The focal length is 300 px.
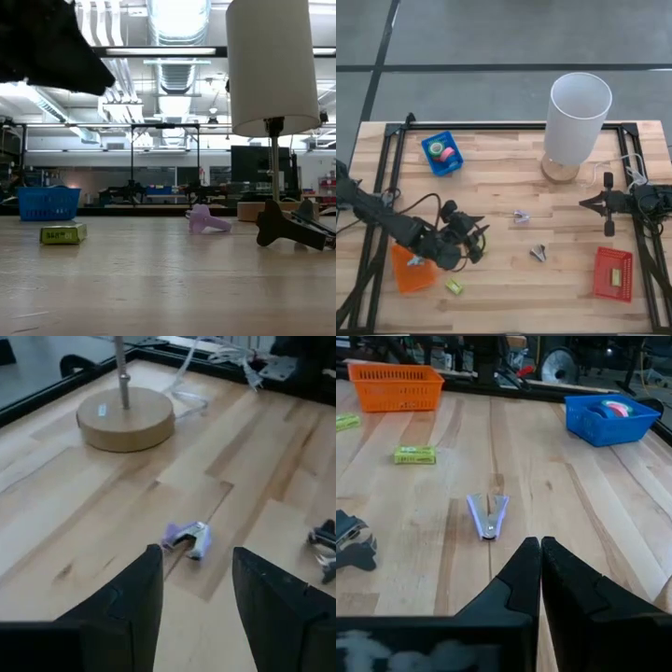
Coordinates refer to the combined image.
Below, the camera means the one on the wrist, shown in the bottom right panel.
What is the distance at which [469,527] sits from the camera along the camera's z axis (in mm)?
319

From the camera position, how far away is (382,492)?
0.353 m

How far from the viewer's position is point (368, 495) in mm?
344

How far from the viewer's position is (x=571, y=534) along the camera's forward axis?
32.8 cm

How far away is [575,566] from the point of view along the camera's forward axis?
3.15 inches

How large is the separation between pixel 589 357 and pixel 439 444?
392.7cm

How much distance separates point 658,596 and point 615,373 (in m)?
4.228

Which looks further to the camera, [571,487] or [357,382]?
[357,382]

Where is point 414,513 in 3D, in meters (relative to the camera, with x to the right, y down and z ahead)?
(-0.095, 0.010, 0.328)

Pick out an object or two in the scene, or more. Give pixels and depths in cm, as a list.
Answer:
- dark staple remover (342, 546): 25.1 cm

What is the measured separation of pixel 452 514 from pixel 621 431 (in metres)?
0.347

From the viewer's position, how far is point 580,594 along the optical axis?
0.065 metres

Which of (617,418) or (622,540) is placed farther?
(617,418)

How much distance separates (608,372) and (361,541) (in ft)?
14.049

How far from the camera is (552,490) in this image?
1.292 ft

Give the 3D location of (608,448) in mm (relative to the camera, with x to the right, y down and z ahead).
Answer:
(184, -97, 523)

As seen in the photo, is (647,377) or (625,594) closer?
(625,594)

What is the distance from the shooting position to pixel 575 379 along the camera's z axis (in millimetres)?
3366
